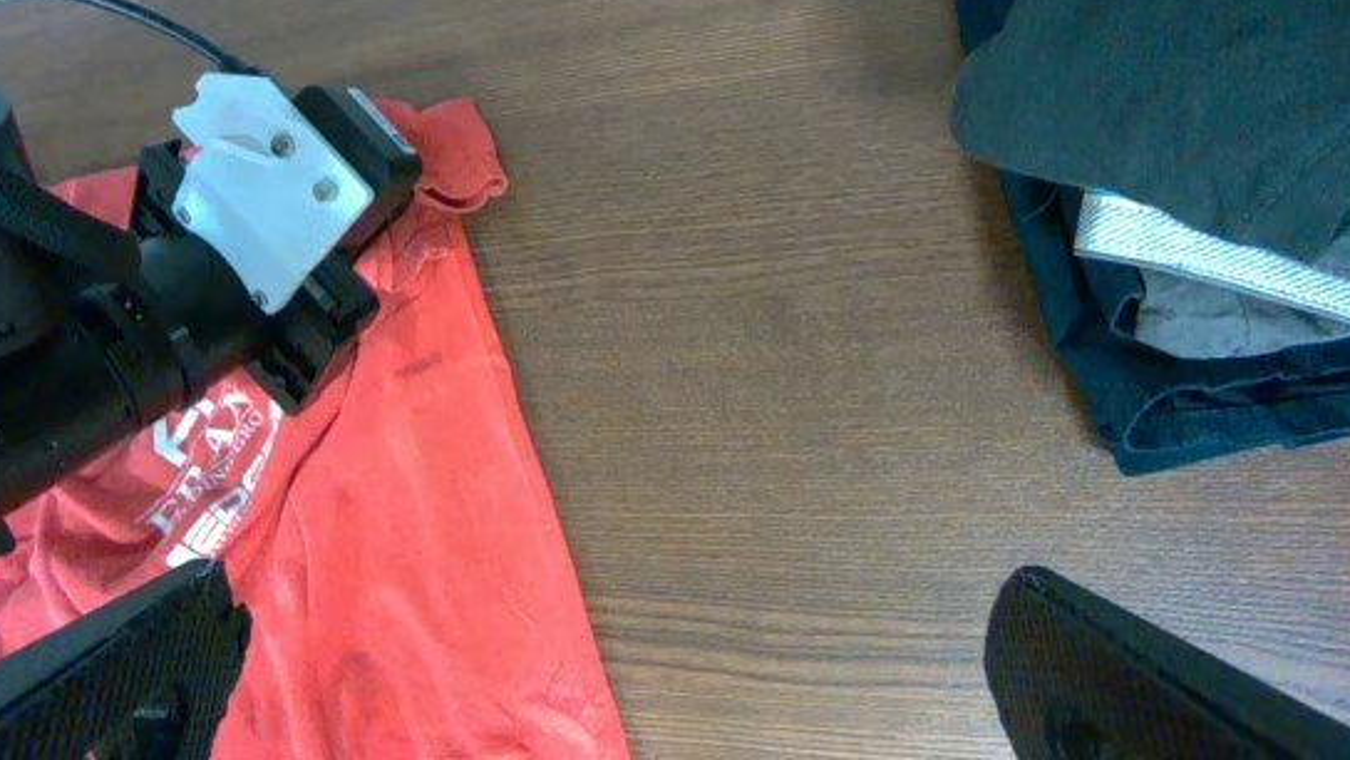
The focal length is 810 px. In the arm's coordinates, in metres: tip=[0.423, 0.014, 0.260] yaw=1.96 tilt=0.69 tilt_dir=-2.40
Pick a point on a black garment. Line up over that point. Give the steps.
Black garment: pixel (1180, 411)
Spot straight below the gripper: (783, 518)
Offset right in the image: about 0.144 m
Offset up in the image: about 0.040 m
Image right, in the arm's axes = (cos(yaw), sin(yaw)) = (cos(1.96), sin(1.96)) = (-0.379, 0.925)
Image up, in the arm's axes = (-sin(yaw), cos(yaw)) = (-0.925, -0.379)
Move = offset right * image right + offset up * image up = 0.144 * (-0.379, 0.925) + 0.040 * (-0.925, -0.379) = (-0.092, 0.118) m
Target = tip + move = (0.423, 0.014) + (-0.092, 0.118) = (0.331, 0.132) m
Length of the move = sqrt((-0.092)^2 + 0.118^2) = 0.150 m
Lined up already (within 0.02 m)? 0.150 >= 0.02, so no
